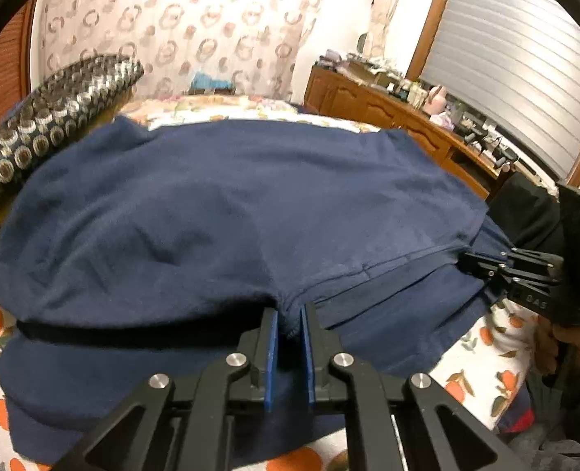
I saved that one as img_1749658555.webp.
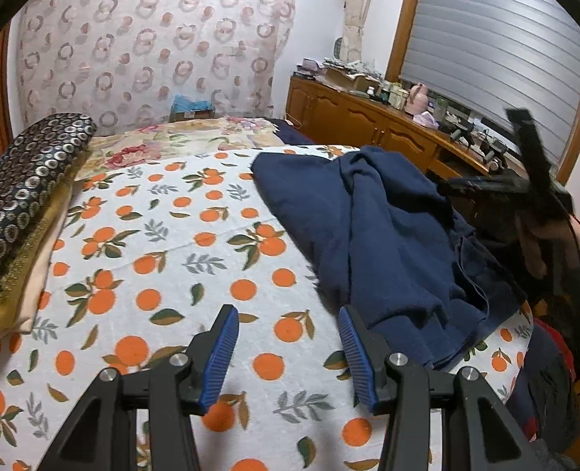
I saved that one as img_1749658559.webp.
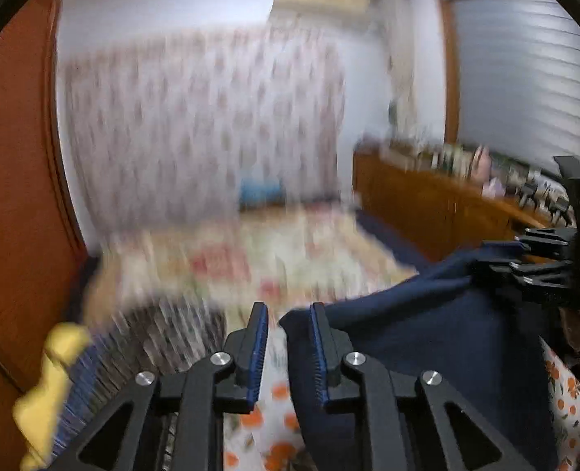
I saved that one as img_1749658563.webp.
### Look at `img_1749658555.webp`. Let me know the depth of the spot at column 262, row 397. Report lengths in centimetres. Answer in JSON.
{"answer_cm": 6.2}

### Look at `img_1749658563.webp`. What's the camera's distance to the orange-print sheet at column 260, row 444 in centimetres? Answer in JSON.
{"answer_cm": 20.1}

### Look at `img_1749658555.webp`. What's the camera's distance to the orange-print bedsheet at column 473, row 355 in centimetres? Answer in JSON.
{"answer_cm": 14.6}

